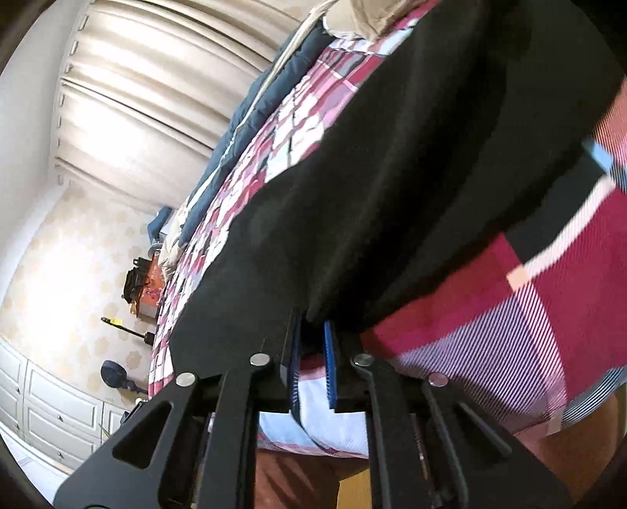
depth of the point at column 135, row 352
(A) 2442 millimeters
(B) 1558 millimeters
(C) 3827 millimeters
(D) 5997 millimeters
B

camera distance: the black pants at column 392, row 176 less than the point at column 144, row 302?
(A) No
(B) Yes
B

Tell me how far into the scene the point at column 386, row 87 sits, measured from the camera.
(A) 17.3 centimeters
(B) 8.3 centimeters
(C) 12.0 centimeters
C

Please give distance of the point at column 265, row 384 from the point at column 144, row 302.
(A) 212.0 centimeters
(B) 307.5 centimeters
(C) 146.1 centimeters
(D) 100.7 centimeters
A

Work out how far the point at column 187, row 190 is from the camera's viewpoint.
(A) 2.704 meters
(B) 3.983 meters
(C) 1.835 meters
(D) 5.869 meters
C

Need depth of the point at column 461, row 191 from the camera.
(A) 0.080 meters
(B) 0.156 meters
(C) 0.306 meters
A

